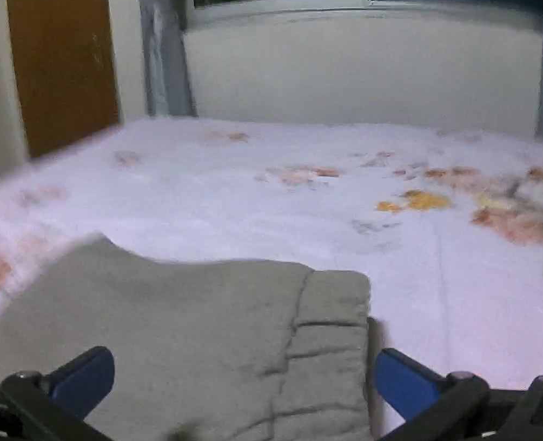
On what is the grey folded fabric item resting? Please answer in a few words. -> On the floral sheet
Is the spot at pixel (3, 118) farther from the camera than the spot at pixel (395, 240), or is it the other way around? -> The spot at pixel (3, 118)
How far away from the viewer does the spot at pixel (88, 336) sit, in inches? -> About 9.9 inches
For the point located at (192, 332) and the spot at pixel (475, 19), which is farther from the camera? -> The spot at pixel (475, 19)
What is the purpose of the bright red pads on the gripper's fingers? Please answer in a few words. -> The pads are blue, not red.
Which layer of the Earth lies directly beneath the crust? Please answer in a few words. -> The mantle
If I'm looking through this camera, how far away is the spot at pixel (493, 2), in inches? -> About 50.7 inches
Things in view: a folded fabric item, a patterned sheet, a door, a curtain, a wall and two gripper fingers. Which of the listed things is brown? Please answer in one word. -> Door
